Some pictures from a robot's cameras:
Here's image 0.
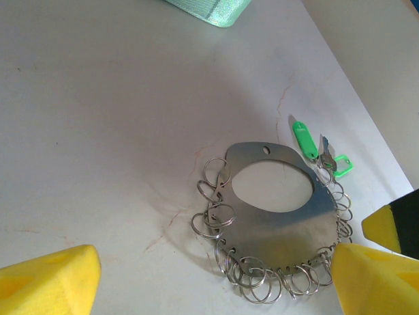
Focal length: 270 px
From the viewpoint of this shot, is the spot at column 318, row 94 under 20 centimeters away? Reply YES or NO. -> NO
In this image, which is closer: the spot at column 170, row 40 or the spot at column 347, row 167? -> the spot at column 170, row 40
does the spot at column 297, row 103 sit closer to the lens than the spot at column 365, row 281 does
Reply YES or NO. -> NO
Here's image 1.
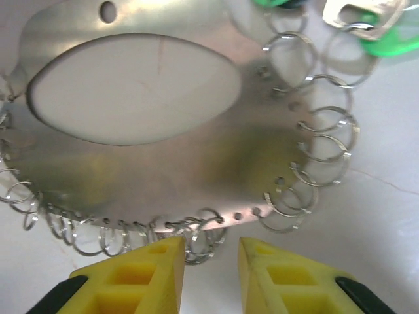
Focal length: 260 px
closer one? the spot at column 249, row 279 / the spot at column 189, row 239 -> the spot at column 249, row 279
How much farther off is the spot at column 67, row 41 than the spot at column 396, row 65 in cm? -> ~2.7 centimeters
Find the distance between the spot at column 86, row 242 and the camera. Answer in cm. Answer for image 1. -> ~16.3 centimeters
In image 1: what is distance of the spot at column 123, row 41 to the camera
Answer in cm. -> ~11.9 centimeters
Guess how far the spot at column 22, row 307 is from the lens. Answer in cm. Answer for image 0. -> ~6.0 centimeters
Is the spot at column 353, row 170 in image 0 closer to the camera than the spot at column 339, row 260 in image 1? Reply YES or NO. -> NO
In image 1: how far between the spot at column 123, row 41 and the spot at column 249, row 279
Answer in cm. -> ~11.2 centimeters
